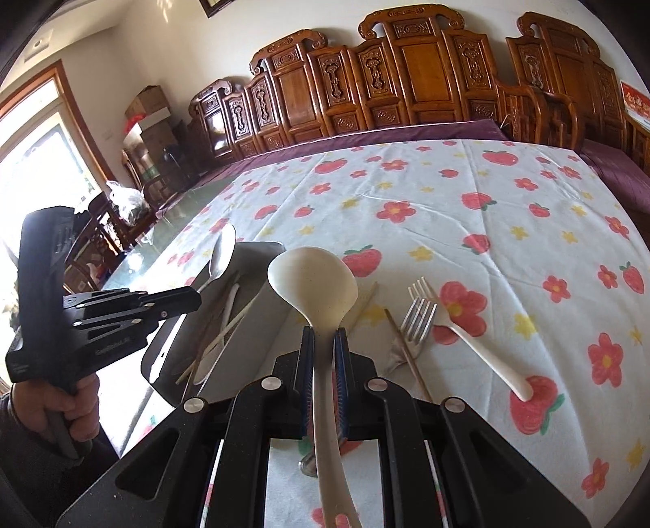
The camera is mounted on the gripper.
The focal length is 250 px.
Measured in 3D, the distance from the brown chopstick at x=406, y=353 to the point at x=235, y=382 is 15.5 centimeters.
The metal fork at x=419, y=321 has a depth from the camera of 21.5 centimeters.
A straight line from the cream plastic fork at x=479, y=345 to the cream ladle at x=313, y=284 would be 15.5 centimeters long.
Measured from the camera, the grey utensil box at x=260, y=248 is 30.6 centimeters away.
